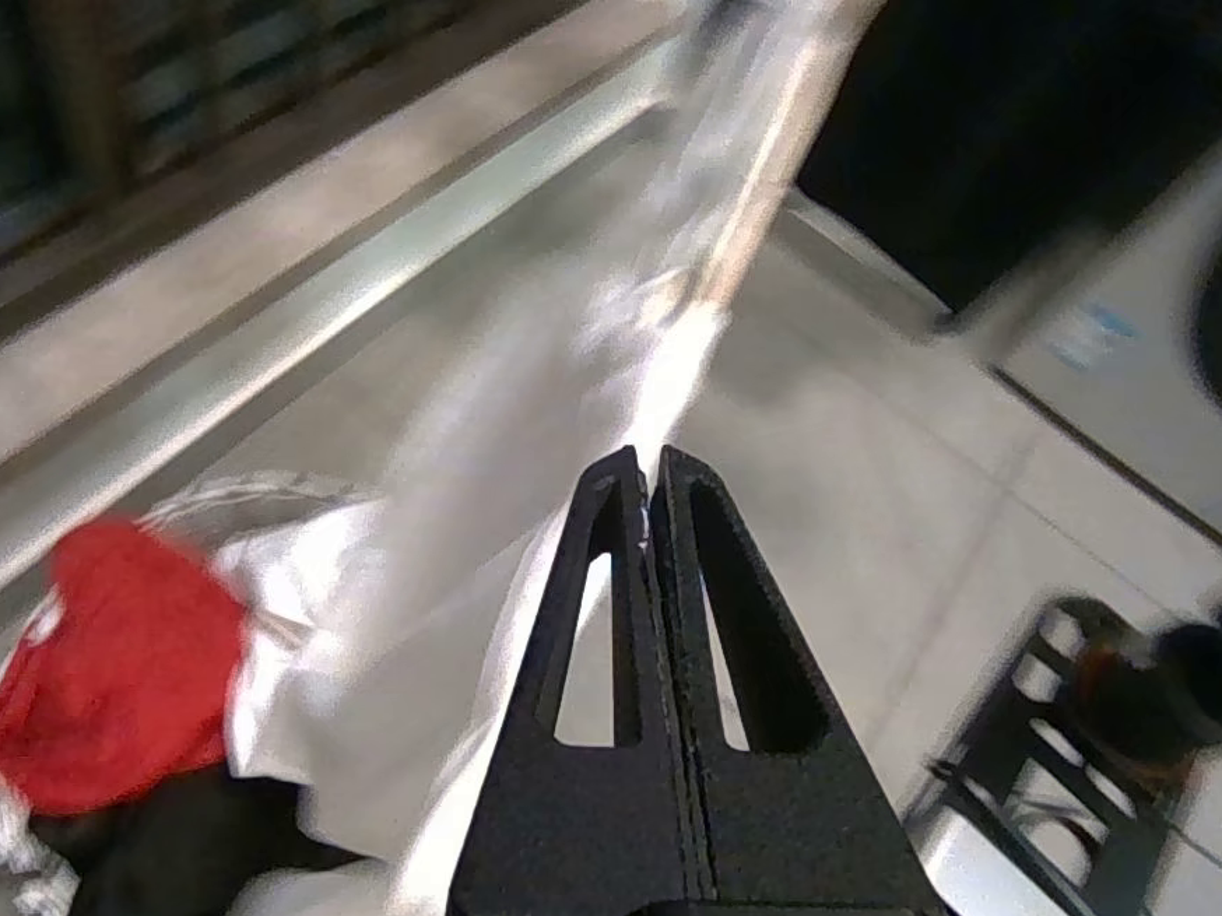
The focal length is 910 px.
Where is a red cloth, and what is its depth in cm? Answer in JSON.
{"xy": [101, 722], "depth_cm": 61.3}
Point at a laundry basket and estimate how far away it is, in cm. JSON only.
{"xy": [225, 508], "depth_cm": 72.3}
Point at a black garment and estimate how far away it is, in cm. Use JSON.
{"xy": [164, 855], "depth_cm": 61.4}
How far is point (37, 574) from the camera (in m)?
0.942
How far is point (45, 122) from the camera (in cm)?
75.1
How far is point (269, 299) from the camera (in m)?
0.921
